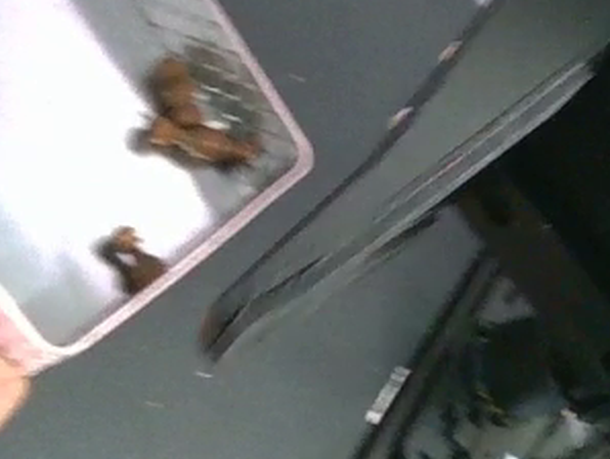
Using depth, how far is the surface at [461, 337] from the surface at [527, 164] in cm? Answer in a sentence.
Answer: The 3D distance between the surface at [461, 337] and the surface at [527, 164] comes to 36cm.
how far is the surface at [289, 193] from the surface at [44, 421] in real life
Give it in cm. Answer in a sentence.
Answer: In the real scene, the surface at [44, 421] and the surface at [289, 193] are separated by 18cm, point to point.
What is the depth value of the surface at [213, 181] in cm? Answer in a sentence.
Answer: The estimated depth of the surface at [213, 181] from the camera is 42cm.
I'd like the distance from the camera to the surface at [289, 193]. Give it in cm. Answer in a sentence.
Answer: In camera coordinates, the surface at [289, 193] has a depth of 45cm.
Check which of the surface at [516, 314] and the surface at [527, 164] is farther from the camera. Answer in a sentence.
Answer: Of the surface at [516, 314] and the surface at [527, 164], the one farther from the camera is the surface at [516, 314].
